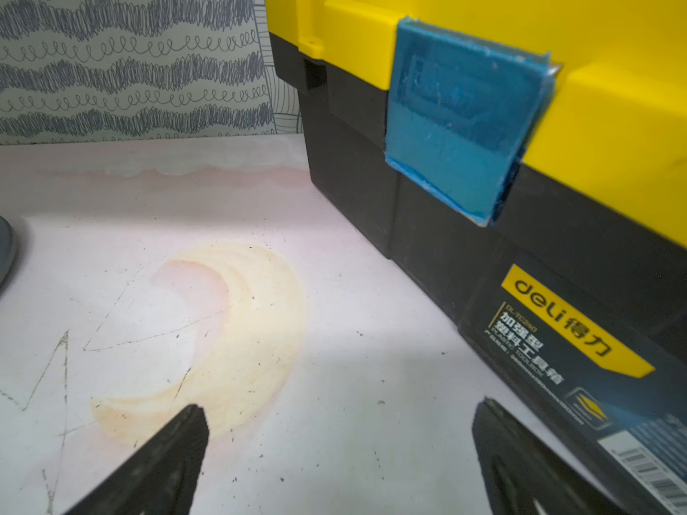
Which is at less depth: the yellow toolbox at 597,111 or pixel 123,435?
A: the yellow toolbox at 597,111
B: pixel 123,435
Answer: A
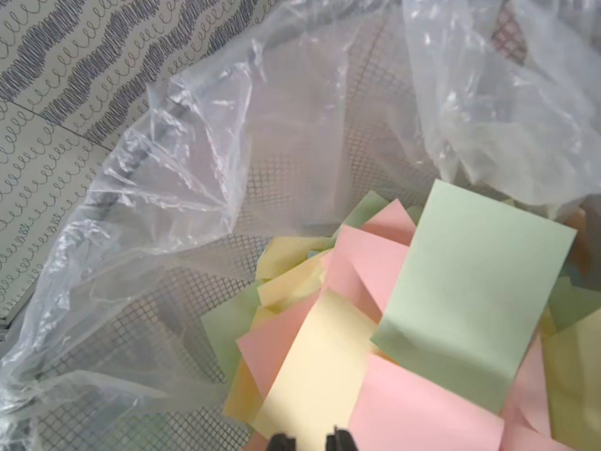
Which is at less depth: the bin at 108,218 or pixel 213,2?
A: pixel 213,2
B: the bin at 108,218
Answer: B
